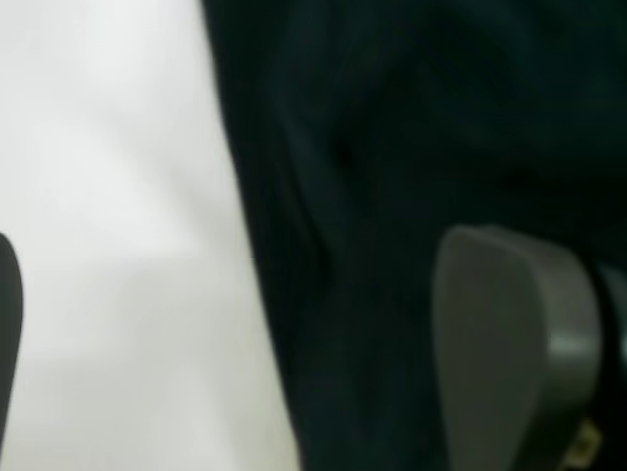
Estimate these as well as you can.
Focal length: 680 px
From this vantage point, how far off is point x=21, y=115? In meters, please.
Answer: 0.236
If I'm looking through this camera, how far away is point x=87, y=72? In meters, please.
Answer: 0.228
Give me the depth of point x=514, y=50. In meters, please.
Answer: 0.179
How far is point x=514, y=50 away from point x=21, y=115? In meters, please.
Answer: 0.163
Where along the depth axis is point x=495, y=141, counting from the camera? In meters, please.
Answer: 0.181
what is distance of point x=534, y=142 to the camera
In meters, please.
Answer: 0.177
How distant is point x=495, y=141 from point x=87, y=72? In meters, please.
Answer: 0.134
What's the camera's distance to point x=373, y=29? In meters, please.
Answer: 0.191
